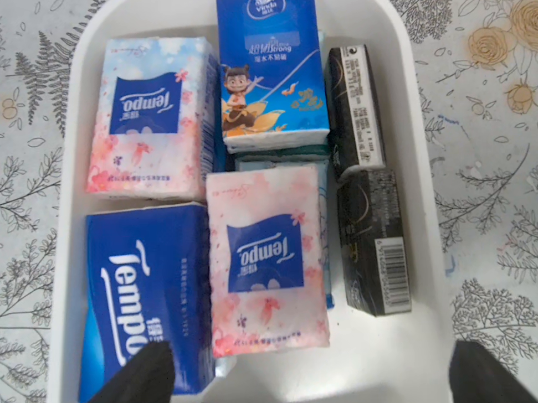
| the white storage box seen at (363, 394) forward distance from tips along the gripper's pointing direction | 66 mm |
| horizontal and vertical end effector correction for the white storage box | right: 27 mm, down: 118 mm |
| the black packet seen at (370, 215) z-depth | 179 mm |
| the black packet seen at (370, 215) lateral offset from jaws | right: 27 mm |
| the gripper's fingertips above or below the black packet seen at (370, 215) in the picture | below |
